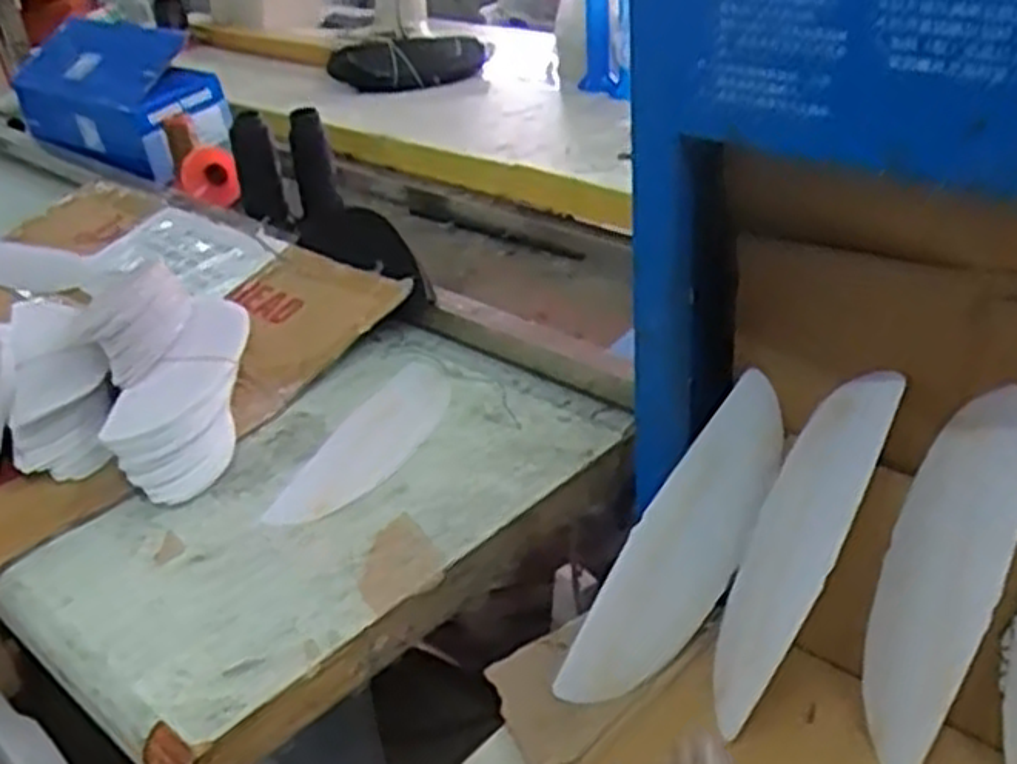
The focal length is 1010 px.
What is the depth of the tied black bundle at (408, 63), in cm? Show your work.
Edges: (326, 64), (487, 61)
Actual span: about 21.7 cm
Span in pixels = sqrt((487 - 326)^2 + (64 - 61)^2) = 161 px
Distance from the camera = focal length * actual span / span in pixels = 1010 * 21.7 / 161 = 136.1 cm
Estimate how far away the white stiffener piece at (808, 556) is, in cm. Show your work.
Edges: (875, 371), (723, 737)
Actual span: about 22.6 cm
Span in pixels = sqrt((875 - 723)^2 + (737 - 371)^2) = 396 px
Distance from the camera = focal length * actual span / span in pixels = 1010 * 22.6 / 396 = 57.6 cm
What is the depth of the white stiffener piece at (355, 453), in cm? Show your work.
Edges: (441, 370), (286, 525)
Actual span: about 16.6 cm
Span in pixels = sqrt((441 - 286)^2 + (525 - 370)^2) = 219 px
Distance from the camera = focal length * actual span / span in pixels = 1010 * 16.6 / 219 = 76.6 cm
